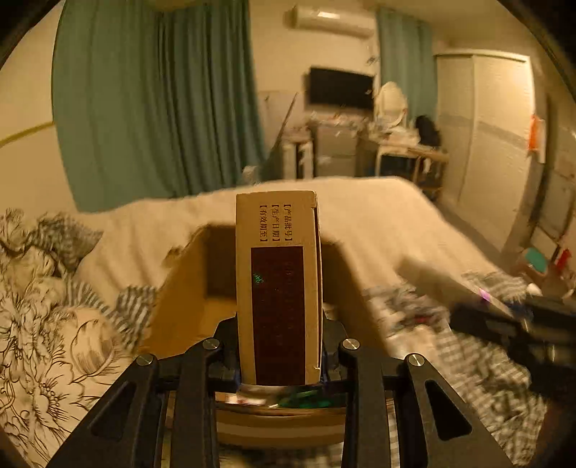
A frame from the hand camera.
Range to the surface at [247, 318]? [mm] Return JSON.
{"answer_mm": 78}
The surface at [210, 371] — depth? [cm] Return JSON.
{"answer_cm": 6.8}
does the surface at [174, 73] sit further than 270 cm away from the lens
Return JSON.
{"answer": false}
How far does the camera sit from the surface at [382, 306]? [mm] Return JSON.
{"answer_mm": 351}
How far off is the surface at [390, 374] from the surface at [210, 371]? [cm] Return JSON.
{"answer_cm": 6.5}
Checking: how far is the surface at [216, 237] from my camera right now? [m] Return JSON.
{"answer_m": 0.321}
